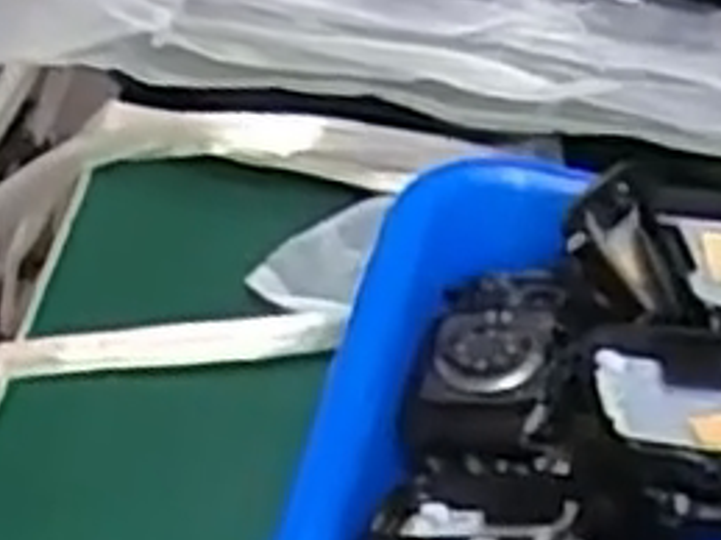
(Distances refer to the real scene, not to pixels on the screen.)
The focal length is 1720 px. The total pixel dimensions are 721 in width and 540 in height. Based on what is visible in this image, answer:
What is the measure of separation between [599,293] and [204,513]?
10.8cm

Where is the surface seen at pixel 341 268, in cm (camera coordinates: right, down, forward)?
(-0.5, 0.0, 44.5)

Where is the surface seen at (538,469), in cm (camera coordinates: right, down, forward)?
(3.7, 4.2, 37.4)

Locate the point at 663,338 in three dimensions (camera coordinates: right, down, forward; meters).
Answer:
(0.065, 0.015, 0.382)

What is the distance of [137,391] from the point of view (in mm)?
412

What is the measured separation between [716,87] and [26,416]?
0.197m

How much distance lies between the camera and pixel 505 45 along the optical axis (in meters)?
0.461

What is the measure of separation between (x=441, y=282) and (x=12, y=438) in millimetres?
111

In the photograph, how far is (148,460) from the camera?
41.6cm

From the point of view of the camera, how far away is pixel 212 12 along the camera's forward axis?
1.533 feet

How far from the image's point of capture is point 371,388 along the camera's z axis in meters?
0.397

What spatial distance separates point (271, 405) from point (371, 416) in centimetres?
3.7

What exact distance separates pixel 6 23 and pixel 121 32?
3.1 cm

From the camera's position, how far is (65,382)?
0.409 meters

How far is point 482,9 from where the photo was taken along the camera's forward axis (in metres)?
0.461

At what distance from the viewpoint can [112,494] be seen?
1.361 feet

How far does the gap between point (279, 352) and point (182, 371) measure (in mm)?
24

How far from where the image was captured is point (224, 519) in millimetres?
419
